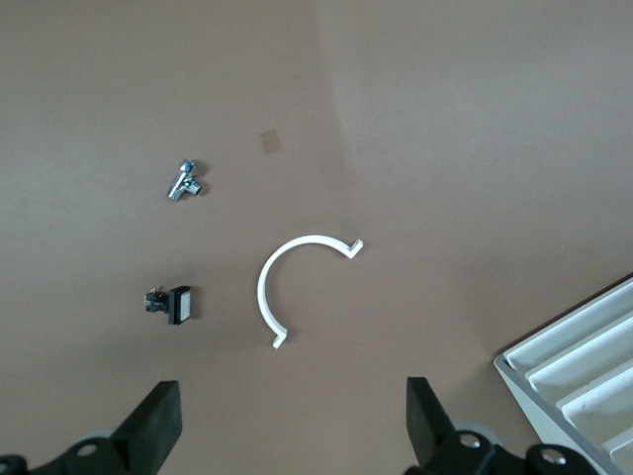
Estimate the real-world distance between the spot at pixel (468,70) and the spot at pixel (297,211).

31.0 cm

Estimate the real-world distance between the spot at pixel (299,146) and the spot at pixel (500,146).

28.8 cm

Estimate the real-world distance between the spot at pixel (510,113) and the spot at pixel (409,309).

31.6 cm

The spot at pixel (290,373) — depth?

58.6 cm

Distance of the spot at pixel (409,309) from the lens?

57.5 cm

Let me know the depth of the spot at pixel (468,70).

53.2 cm

